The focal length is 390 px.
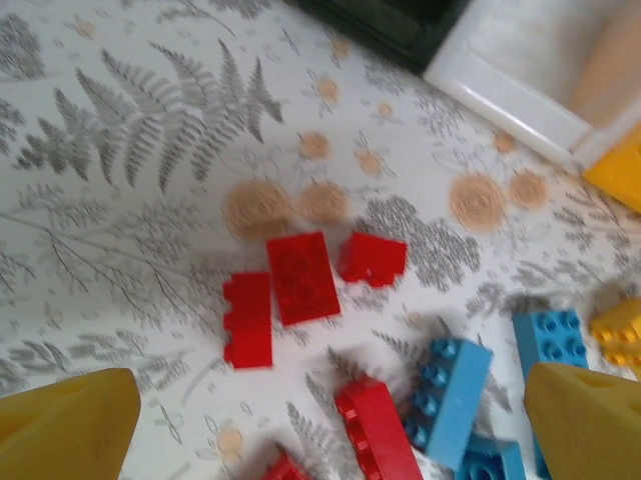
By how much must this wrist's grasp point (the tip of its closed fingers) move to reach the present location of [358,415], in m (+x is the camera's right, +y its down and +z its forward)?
(0.015, 0.053, 0.099)

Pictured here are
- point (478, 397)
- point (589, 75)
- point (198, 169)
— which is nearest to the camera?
point (478, 397)

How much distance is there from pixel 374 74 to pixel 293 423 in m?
0.232

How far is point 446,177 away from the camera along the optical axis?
265 millimetres

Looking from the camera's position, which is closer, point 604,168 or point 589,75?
point 604,168

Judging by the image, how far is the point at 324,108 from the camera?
0.855 feet

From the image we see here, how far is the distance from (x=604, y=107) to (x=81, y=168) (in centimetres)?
31.5

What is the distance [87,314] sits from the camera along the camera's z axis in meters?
0.209

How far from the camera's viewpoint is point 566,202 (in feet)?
0.909

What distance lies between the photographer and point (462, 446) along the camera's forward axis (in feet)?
0.643

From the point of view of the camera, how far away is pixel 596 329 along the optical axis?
251 mm

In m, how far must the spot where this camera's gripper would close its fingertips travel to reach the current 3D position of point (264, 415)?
0.139

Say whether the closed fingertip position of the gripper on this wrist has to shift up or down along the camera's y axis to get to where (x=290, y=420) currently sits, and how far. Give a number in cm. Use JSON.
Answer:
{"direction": "down", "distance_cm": 6.5}

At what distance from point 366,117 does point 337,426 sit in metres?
0.195

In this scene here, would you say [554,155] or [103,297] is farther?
[554,155]

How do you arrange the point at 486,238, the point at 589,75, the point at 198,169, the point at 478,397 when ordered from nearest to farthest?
the point at 478,397, the point at 198,169, the point at 486,238, the point at 589,75

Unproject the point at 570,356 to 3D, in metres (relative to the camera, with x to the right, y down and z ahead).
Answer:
(0.147, 0.069, 0.231)

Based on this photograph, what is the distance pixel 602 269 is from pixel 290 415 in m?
0.233

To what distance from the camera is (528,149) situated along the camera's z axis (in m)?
0.281

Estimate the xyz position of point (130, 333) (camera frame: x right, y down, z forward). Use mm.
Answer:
(-105, 51, 211)

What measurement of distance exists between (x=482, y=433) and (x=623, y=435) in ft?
0.628

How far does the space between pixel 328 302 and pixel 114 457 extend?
0.445 ft

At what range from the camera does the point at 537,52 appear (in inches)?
11.81

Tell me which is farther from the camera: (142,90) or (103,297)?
(142,90)

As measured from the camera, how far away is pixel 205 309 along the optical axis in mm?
220

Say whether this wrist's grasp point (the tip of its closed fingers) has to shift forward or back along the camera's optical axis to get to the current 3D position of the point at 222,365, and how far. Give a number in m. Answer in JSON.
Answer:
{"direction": "forward", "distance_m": 0.121}

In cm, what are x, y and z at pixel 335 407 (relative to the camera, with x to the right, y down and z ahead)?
(0.6, 9.5, 22.0)
